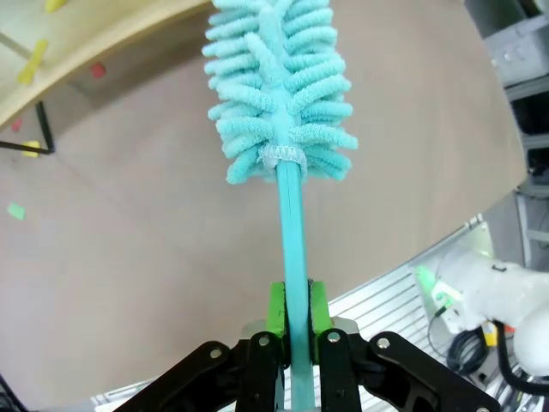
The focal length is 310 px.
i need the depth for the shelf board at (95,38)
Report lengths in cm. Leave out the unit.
24.2
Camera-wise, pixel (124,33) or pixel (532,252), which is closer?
pixel (124,33)
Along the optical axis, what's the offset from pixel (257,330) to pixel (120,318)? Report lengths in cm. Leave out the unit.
31.2
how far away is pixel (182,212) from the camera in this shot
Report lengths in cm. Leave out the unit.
42.8
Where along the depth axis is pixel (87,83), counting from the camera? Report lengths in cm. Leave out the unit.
39.1
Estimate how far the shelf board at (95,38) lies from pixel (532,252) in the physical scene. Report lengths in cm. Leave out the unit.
242.5
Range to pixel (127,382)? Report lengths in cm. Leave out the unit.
43.4
